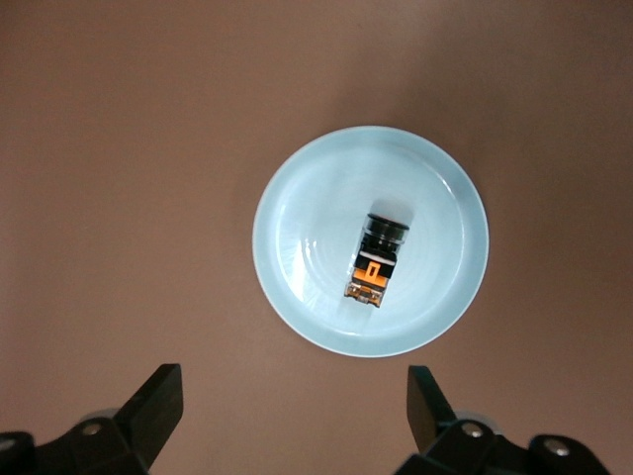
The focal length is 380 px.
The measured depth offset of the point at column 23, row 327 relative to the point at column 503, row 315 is 5.3 cm.
